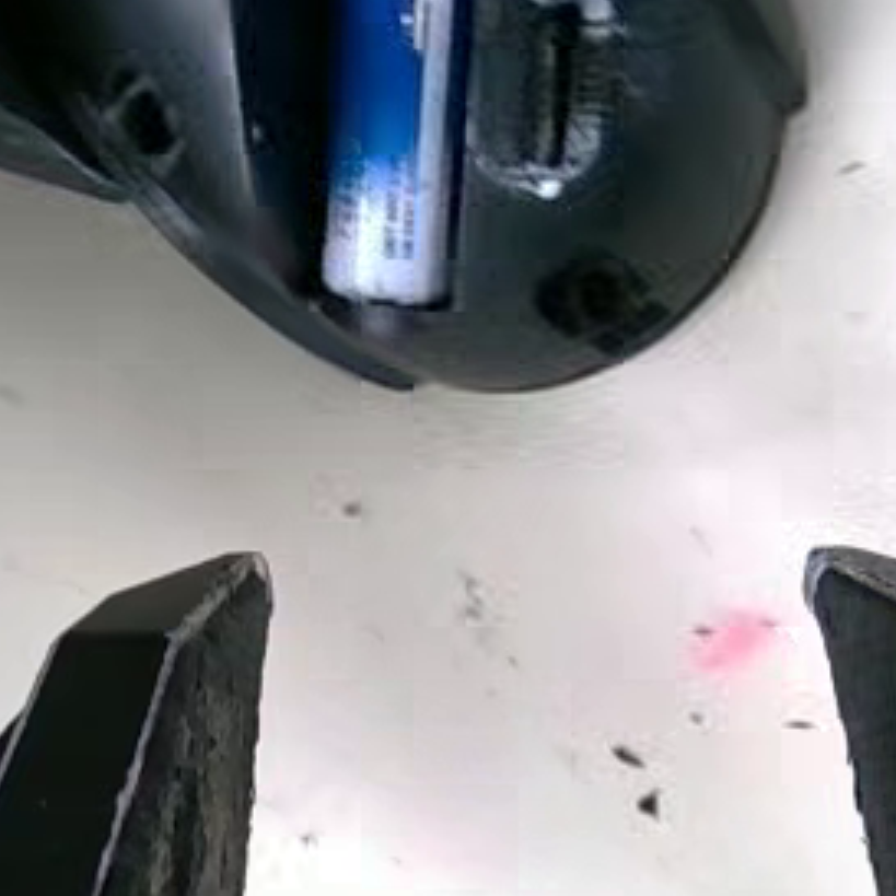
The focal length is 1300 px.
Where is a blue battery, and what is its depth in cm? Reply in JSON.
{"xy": [388, 100], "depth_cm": 11.0}
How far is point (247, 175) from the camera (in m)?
0.113
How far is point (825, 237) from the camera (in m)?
0.128
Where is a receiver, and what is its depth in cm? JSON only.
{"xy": [546, 77], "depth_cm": 10.8}
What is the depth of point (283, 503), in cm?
15.2
